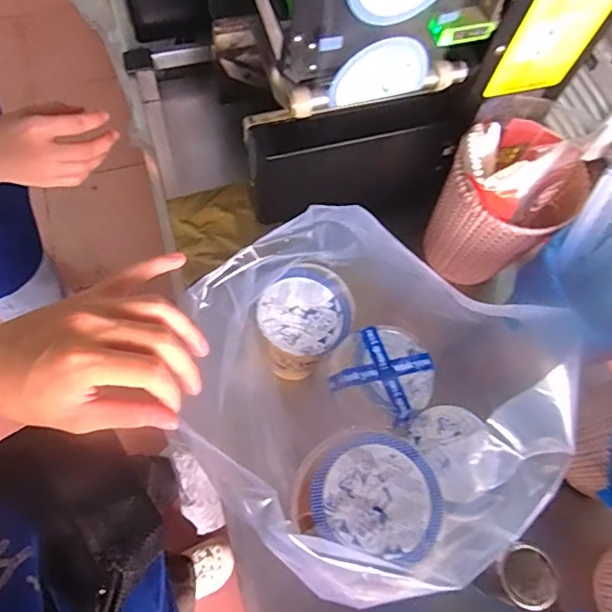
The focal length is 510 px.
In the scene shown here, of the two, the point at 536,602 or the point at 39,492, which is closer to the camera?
the point at 39,492

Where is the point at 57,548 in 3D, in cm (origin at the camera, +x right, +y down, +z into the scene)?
(-17.9, 17.5, 36.5)

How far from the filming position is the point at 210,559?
47.83 inches

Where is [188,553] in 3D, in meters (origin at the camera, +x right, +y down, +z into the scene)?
(-0.277, 0.580, 1.202)

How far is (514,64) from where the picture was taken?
50.5 cm

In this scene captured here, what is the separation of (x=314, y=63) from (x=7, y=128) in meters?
0.294

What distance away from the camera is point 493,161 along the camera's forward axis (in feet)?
1.818

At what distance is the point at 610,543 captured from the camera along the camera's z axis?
1.870ft

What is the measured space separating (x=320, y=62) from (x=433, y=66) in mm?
117

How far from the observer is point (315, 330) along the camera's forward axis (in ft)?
1.588

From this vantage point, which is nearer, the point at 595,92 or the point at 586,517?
the point at 586,517

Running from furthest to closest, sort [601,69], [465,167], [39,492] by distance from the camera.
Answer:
[601,69]
[465,167]
[39,492]

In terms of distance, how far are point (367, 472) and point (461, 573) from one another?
89mm

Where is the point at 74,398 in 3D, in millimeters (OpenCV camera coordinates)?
(-137, 55, 297)

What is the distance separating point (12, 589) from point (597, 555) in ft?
1.862

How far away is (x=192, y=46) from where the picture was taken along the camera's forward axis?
75.2 cm

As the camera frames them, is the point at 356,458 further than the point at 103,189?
No

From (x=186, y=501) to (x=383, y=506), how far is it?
51.4cm

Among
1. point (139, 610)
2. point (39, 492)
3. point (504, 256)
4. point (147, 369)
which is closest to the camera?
point (147, 369)

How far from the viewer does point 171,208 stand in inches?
26.49

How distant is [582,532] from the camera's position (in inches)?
23.52

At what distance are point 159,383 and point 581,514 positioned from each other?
535mm

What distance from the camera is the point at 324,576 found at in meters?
0.353
